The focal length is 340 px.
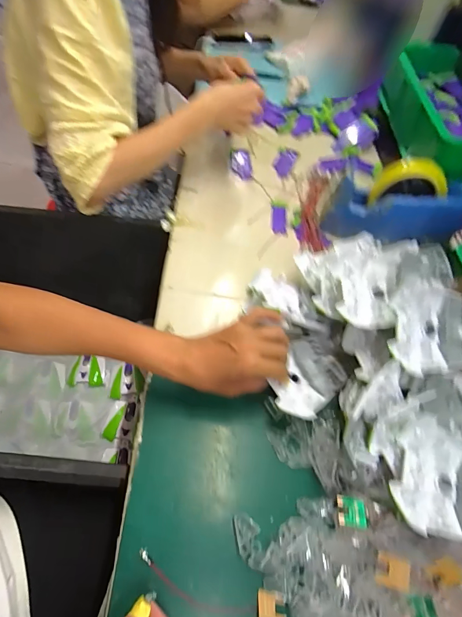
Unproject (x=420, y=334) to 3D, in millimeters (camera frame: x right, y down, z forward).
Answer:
(206, 37, 412)

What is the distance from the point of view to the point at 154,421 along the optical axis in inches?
15.30

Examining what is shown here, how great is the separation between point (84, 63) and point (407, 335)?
530mm

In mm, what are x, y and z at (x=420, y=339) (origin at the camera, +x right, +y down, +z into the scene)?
(207, 43, 412)

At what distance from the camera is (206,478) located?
0.355 metres

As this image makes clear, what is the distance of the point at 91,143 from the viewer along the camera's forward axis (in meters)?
0.500

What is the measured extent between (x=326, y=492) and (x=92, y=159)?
0.531 m

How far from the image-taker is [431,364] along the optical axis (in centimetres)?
38.8

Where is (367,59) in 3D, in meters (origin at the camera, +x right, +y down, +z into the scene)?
(0.294, -0.544, 0.921)

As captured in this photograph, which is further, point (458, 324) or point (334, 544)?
point (458, 324)

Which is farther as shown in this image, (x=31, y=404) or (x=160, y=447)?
(x=31, y=404)

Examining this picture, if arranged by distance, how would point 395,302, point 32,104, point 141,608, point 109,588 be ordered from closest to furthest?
1. point 141,608
2. point 109,588
3. point 395,302
4. point 32,104

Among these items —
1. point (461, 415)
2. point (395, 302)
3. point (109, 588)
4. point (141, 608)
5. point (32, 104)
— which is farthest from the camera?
point (32, 104)

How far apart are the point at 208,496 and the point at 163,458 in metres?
0.066

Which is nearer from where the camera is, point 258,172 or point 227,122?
point 227,122

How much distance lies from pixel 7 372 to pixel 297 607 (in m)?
0.743

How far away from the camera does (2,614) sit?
11.09 inches

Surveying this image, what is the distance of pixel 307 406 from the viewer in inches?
15.27

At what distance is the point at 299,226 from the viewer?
638 millimetres

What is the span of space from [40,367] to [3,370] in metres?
0.085

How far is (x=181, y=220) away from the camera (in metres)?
0.606

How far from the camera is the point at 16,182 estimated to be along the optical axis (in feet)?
6.452

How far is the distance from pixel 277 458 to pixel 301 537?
0.085 m
